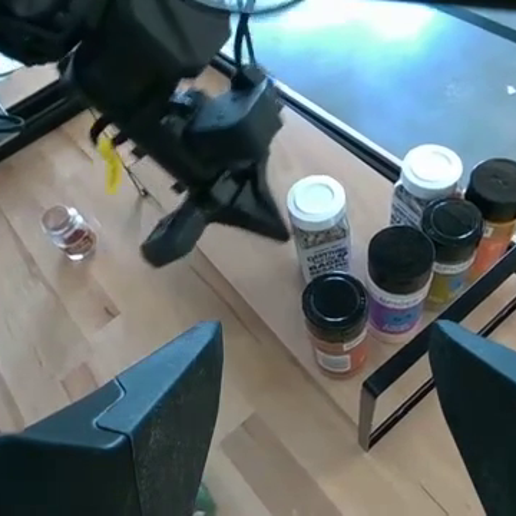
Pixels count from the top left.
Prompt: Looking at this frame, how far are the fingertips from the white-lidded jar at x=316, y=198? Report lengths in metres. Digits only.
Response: 0.195

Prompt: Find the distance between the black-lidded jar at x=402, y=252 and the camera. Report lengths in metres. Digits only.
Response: 0.314

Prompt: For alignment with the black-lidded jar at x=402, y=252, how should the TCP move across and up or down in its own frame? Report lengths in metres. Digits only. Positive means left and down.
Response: -0.067, 0.050

